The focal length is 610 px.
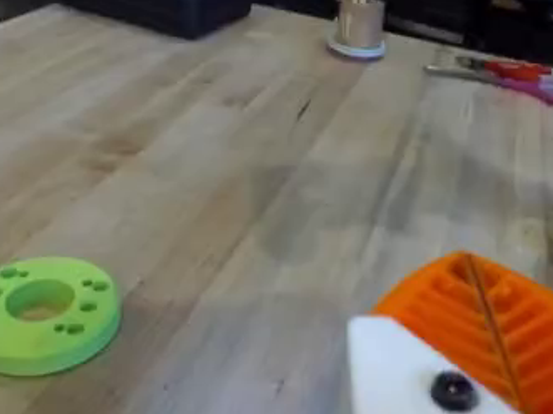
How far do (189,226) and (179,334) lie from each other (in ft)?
0.382

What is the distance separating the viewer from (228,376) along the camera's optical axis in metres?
0.354

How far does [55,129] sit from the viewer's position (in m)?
0.591

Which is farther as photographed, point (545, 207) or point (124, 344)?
point (545, 207)

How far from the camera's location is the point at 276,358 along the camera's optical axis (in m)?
0.369

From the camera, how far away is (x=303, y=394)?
0.347 meters

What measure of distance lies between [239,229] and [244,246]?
22mm

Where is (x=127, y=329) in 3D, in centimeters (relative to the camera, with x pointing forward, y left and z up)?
(38.1, 9.2, -7.6)

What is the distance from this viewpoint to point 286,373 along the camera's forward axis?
360 millimetres

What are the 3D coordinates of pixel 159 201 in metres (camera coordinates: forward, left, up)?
(0.502, 0.094, 0.004)

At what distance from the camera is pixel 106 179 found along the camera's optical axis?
52.5 cm

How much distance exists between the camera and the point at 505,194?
56.1 centimetres

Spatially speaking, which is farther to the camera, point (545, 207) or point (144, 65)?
point (144, 65)

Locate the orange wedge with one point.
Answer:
(500, 329)

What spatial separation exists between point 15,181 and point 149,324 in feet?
0.671

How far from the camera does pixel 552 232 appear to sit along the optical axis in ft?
1.680

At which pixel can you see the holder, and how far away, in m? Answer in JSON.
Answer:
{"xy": [363, 25], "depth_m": 0.814}

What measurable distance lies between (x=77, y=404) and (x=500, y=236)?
13.82 inches

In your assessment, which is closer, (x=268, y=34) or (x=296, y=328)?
(x=296, y=328)
